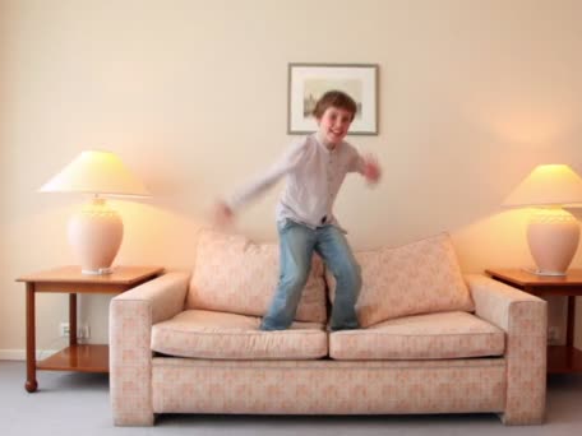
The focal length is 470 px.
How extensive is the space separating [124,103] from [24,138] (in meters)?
0.64

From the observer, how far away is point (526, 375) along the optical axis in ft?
6.42

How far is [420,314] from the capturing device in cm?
238

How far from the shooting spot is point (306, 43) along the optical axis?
2.88 m

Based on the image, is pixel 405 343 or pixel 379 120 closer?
pixel 405 343

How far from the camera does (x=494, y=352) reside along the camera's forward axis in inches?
77.3

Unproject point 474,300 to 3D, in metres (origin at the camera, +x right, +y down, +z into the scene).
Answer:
(0.97, 0.43, 2.40)

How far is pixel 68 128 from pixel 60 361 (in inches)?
54.3

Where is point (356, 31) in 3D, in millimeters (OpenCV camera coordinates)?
(408, -1153, 2862)

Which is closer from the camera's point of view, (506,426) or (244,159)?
(506,426)

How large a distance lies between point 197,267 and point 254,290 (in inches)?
14.8

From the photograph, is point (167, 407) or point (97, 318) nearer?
point (167, 407)

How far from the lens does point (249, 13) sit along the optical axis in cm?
290

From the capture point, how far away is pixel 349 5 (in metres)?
2.86

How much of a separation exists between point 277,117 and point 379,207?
839 mm

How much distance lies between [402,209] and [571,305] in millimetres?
1173

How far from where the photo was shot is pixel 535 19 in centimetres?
282

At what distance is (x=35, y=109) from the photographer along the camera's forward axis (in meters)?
2.98

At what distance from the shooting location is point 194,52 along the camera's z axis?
2.92 meters

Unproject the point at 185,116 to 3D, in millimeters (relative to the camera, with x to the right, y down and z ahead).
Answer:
(-641, -623, 2931)

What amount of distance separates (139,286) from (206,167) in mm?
906
